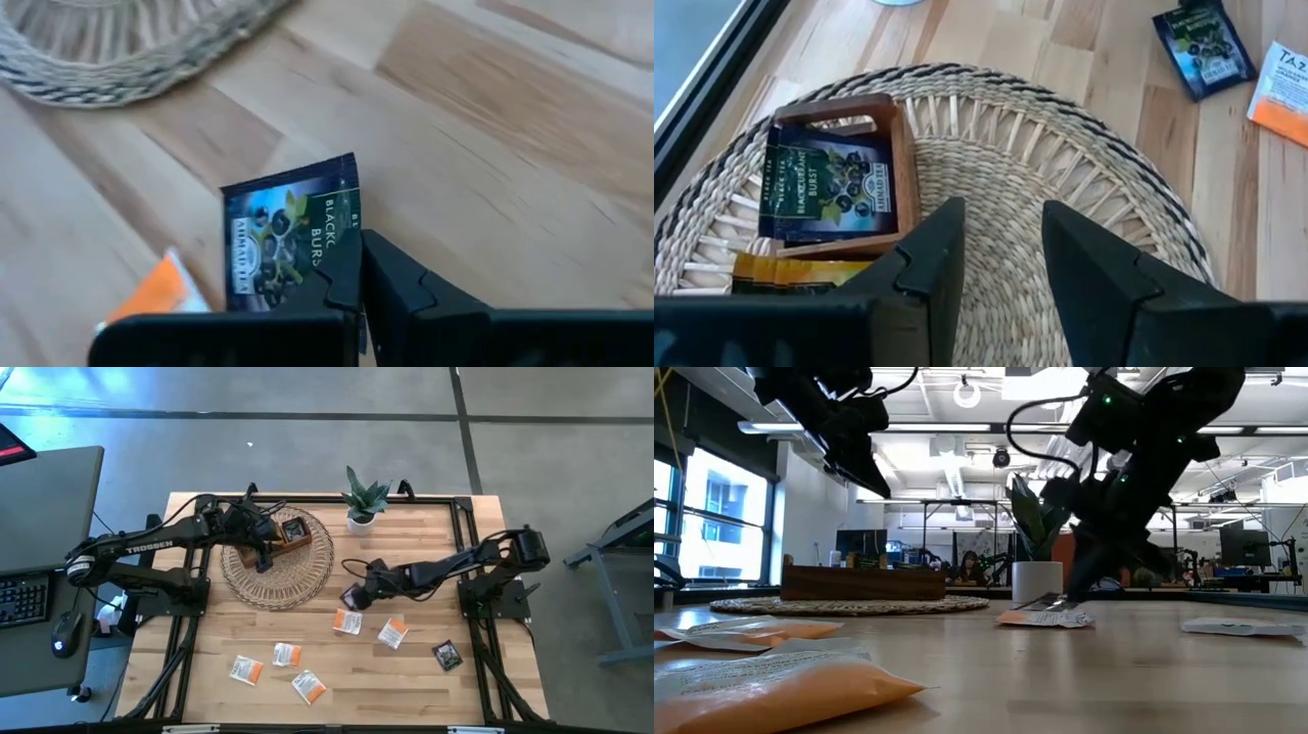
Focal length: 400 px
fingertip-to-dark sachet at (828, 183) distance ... 15.3 centimeters
